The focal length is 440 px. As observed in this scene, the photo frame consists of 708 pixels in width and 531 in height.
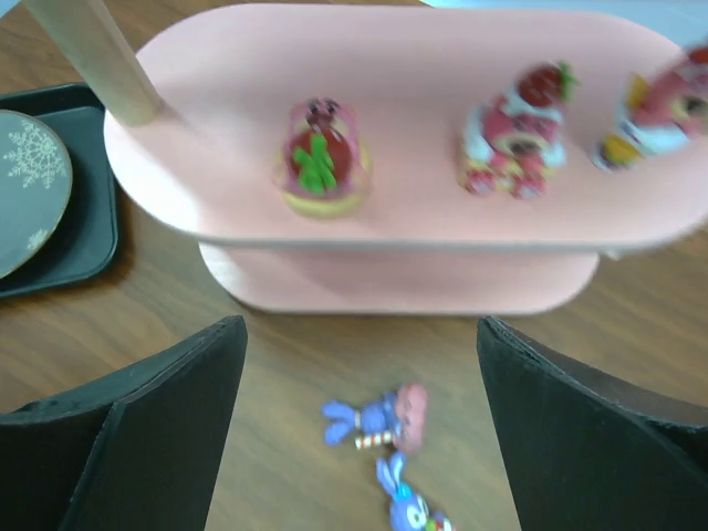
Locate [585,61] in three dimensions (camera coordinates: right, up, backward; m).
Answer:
(0.149, 0.141, -0.287)

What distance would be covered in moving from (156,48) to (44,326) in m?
0.294

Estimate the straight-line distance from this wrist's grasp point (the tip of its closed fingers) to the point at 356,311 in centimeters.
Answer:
25.2

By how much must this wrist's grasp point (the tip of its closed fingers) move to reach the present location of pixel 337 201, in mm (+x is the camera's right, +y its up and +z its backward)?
(-12, 55, -82)

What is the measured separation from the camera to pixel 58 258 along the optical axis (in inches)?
17.15

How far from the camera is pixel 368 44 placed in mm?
289

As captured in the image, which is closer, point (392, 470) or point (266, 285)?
point (392, 470)

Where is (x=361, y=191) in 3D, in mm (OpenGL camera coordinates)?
(-1, 44, -240)

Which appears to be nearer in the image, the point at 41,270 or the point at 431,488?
the point at 431,488

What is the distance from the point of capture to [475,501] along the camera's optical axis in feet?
1.225

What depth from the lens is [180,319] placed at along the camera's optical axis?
0.421 meters

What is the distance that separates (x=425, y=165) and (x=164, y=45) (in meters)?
0.191

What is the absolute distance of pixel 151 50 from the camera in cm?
28.4

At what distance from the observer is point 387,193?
0.252 metres

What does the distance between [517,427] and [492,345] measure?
2.7cm

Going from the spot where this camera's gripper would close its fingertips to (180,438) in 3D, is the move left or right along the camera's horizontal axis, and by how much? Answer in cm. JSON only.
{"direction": "left", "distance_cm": 4.0}

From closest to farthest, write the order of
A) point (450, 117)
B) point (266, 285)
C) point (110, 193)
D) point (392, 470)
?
1. point (450, 117)
2. point (392, 470)
3. point (266, 285)
4. point (110, 193)

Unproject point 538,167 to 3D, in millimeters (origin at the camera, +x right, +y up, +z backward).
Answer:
(94, 56, -232)

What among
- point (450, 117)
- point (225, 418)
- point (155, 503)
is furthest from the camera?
point (450, 117)

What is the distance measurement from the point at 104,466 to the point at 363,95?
10.03 inches

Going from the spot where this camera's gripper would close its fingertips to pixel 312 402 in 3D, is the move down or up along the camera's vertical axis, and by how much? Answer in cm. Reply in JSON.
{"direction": "down", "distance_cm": 10.1}

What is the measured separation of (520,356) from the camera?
10.7 cm

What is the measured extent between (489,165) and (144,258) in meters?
0.359

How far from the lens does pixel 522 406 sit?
106 mm

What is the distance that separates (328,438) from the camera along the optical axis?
370mm

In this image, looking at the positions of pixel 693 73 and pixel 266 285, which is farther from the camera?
pixel 266 285

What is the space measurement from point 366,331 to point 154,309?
20.9cm
